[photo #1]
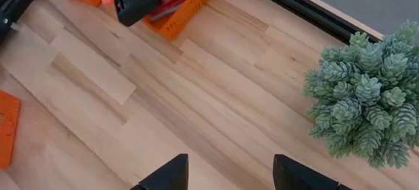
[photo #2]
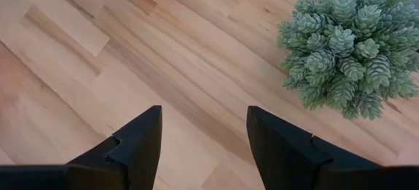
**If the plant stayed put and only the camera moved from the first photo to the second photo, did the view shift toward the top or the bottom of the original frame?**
the bottom

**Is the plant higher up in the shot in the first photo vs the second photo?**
no

